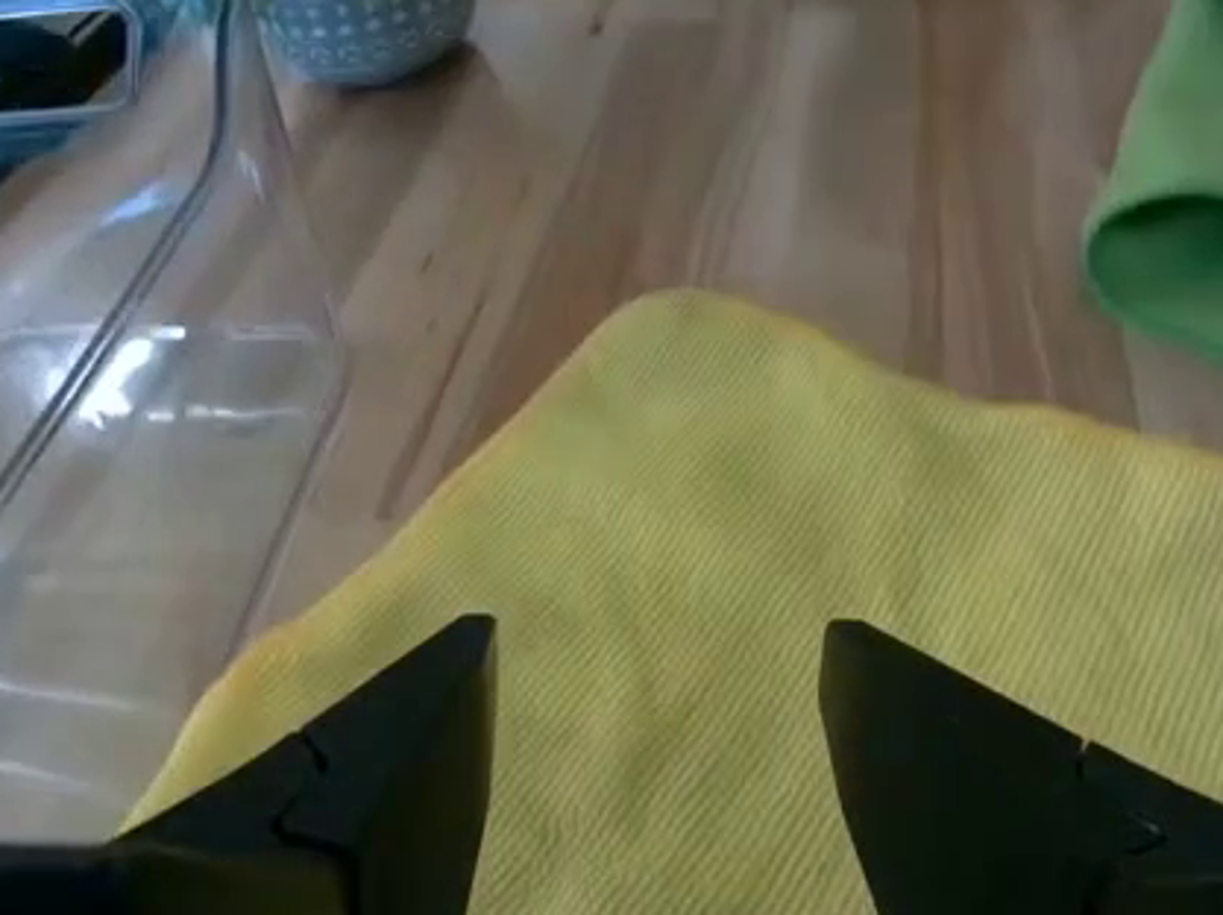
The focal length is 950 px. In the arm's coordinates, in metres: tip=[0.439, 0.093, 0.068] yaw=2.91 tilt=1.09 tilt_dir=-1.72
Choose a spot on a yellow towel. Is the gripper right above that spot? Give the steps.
Yellow towel: at (878, 552)
Going straight down, the gripper lands at: (719, 894)
Gap right in the picture ≈ 0.039 m
Gap up in the picture ≈ 0.068 m
Picture right, in the arm's axes = (cos(yaw), sin(yaw)) = (cos(2.91), sin(2.91)) = (-0.973, 0.230)
Picture up, in the arm's axes = (-sin(yaw), cos(yaw)) = (-0.230, -0.973)
Move = gap right · picture right + gap up · picture up = 0.039 · (-0.973, 0.230) + 0.068 · (-0.230, -0.973) = (-0.054, -0.057) m
Target = tip + move = (0.439, 0.093) + (-0.054, -0.057) = (0.385, 0.036) m
Distance to move = √((-0.054)² + (-0.057)²) = 0.079 m
Lined up (within 0.02 m)? 0.079 ≥ 0.02, so no
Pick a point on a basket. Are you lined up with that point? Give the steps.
Basket: at (86, 406)
Going straight down, the gripper lands at: (719, 894)
Gap right in the picture ≈ -0.170 m
Gap up in the picture ≈ 0.147 m
Picture right, in the arm's axes = (cos(yaw), sin(yaw)) = (cos(2.91), sin(2.91)) = (-0.973, 0.230)
Picture up, in the arm's axes = (-sin(yaw), cos(yaw)) = (-0.230, -0.973)
Move = gap right · picture right + gap up · picture up = -0.170 · (-0.973, 0.230) + 0.147 · (-0.230, -0.973) = (0.132, -0.182) m
Target = tip + move = (0.439, 0.093) + (0.132, -0.182) = (0.571, -0.089) m
Distance to move = √(0.132² + (-0.182)²) = 0.225 m
Lined up (within 0.02 m)? 0.225 ≥ 0.02, so no
